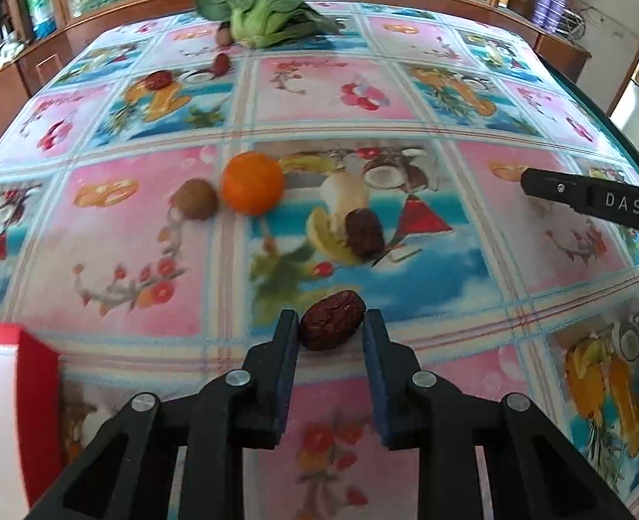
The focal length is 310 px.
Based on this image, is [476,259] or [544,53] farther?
[544,53]

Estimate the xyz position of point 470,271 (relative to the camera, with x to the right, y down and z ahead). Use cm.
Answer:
(7.7, 0.7, 14.7)

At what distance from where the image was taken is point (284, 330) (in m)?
0.10

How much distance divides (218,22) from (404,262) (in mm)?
415

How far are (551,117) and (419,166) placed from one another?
0.775ft

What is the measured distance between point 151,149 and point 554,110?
1.401 ft

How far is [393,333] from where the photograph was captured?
129 millimetres

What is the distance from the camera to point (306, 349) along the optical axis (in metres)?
0.12

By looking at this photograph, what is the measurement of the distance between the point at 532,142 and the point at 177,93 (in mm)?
318

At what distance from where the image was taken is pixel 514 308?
13.6 cm

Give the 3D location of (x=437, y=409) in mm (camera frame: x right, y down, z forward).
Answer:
(27, 35, 64)

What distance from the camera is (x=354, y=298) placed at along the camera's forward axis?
12.3 centimetres

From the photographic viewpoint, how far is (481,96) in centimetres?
25.5

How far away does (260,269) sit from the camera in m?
0.14

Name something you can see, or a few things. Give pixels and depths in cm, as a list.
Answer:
- tablecloth (333, 109): 21.4 cm
- orange (252, 182): 14.2 cm

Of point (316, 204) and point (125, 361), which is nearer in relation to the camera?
point (125, 361)

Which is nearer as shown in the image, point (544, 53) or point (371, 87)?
point (371, 87)

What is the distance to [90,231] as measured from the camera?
14.7 centimetres
